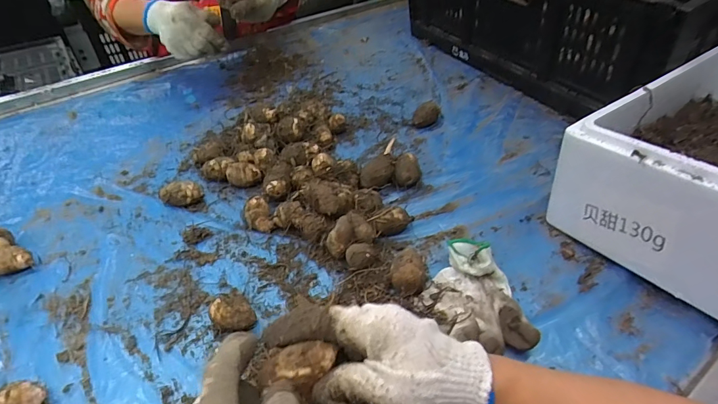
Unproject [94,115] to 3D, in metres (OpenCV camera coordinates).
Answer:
(-0.514, -0.168, 0.802)

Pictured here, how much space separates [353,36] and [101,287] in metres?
0.80

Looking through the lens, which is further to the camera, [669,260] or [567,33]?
[567,33]

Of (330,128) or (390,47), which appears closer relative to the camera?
(330,128)

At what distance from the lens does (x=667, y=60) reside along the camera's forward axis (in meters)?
0.56

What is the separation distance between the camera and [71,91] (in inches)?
34.48

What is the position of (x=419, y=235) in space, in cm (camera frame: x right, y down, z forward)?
(7.9, 4.4, 53.9)

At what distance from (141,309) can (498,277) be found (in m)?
0.41

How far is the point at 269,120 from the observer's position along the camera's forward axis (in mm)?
656

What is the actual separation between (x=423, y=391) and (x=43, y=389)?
373 mm

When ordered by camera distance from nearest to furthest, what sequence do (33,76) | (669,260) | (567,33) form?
(669,260) < (567,33) < (33,76)

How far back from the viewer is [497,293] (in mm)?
447

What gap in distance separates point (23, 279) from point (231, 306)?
0.28m

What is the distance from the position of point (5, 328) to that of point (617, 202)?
2.243 feet

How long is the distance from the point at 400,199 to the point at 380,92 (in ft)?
1.07

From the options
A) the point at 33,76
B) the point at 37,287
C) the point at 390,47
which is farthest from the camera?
the point at 33,76

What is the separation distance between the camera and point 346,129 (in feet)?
2.38

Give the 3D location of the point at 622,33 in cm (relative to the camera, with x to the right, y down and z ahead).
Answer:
(37.9, -24.3, 59.4)

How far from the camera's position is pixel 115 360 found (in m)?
0.43

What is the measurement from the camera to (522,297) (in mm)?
461

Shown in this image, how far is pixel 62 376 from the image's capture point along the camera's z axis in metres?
0.41

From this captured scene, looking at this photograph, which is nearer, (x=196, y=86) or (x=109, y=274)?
(x=109, y=274)

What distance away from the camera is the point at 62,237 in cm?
56.4
